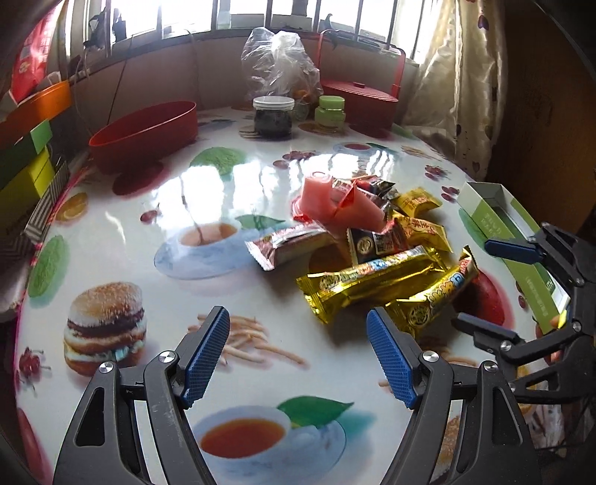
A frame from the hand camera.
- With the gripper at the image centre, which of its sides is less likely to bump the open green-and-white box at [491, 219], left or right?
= left
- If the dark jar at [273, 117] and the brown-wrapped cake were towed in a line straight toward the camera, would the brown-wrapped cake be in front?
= yes
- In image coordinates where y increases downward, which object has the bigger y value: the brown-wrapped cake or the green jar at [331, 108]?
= the brown-wrapped cake
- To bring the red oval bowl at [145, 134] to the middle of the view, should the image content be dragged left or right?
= right
